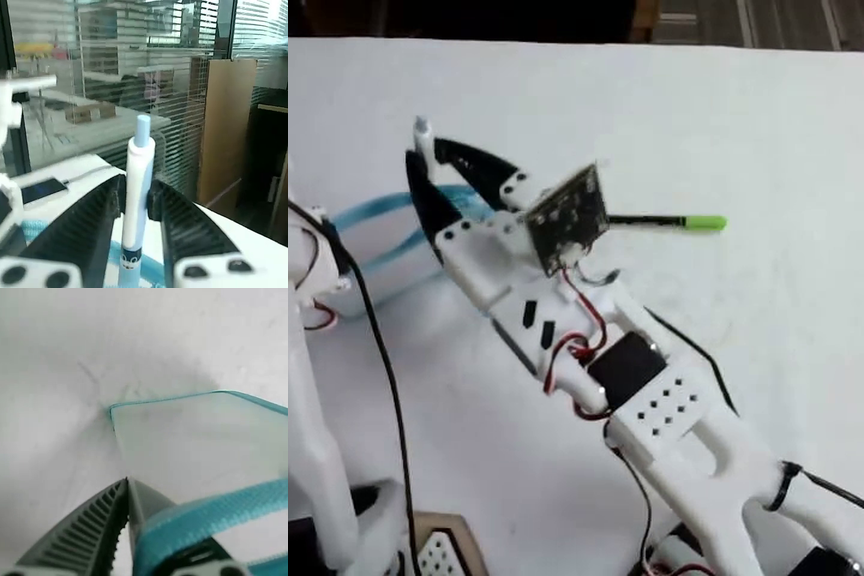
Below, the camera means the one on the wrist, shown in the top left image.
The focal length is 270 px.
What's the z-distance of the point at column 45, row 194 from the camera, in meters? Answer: Somewhere near 0.530 m.
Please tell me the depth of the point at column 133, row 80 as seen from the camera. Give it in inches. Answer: The point at column 133, row 80 sits about 36.7 in away.
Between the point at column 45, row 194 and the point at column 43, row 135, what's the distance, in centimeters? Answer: About 27.6 cm, straight-line.
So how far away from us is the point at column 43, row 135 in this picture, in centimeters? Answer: Its depth is about 76.2 cm.
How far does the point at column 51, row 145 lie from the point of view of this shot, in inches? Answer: Maybe 31.0 in.
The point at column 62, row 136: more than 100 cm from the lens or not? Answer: no
